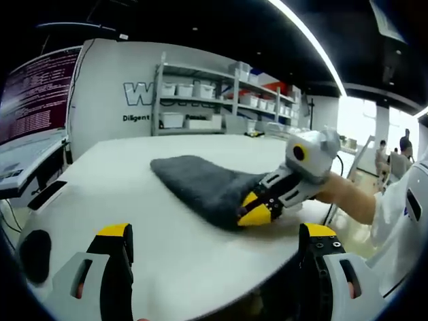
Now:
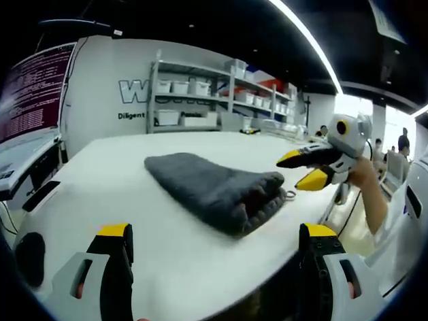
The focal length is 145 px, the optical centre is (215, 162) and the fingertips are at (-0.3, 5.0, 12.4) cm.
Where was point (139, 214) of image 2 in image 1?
[144, 215]
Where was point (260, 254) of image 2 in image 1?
[261, 253]
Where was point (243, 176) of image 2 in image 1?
[247, 178]
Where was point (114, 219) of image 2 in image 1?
[118, 219]
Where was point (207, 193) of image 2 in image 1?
[212, 195]
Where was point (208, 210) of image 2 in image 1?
[213, 211]
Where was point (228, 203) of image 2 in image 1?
[232, 204]
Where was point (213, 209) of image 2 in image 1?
[217, 210]
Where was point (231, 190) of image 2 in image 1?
[234, 192]
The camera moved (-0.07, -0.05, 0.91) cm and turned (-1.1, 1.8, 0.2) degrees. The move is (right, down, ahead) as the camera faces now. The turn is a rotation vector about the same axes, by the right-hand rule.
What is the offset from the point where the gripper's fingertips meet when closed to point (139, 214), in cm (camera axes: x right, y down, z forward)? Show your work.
Same point in image 1: (144, 215)
Lens distortion: too large to triangulate
Depth by eye: about 20.8 cm
Right of the camera: about -12.7 cm
Down from the camera: about 8.7 cm
Offset = (right, down, depth) - fingertips = (-12.7, 8.7, 20.8) - (-0.3, 5.0, 12.4) = (-12.4, 3.7, 8.4) cm
Between the fingers? no
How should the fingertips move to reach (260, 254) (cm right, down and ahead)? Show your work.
Same point in image 1: (261, 253)
Lens distortion: too large to triangulate
Depth by eye: about 15.4 cm
Right of the camera: about 5.8 cm
Down from the camera: about 11.8 cm
Offset = (right, down, depth) - fingertips = (5.8, 11.8, 15.4) - (-0.3, 5.0, 12.4) = (6.1, 6.8, 3.0) cm
Between the fingers? no
